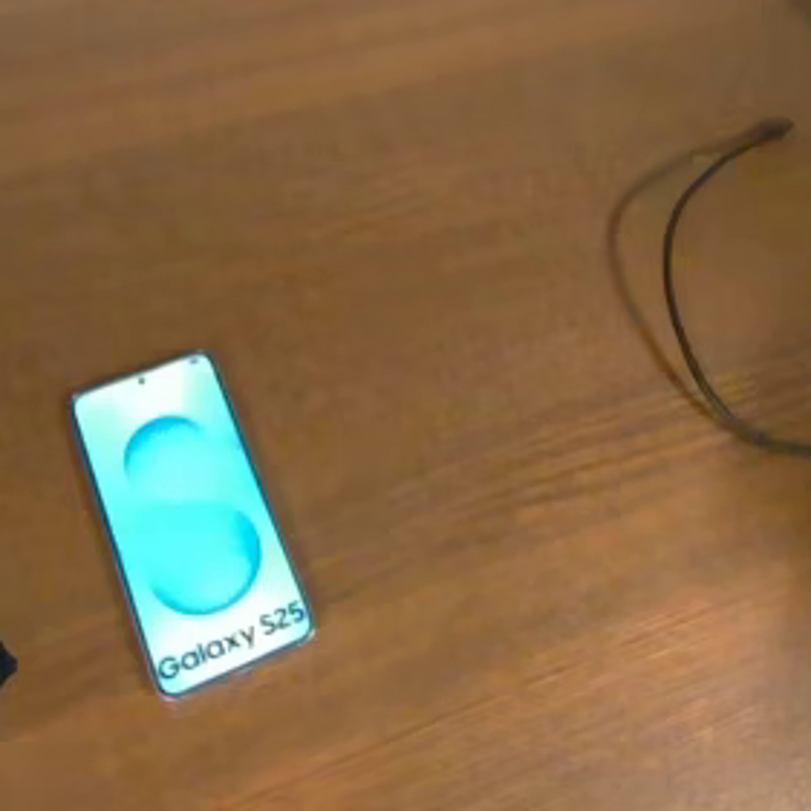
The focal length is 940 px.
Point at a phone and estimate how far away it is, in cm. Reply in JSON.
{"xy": [200, 555], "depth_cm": 41.4}
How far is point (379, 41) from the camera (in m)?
0.589
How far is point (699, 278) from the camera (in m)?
0.528
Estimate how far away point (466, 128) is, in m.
0.562
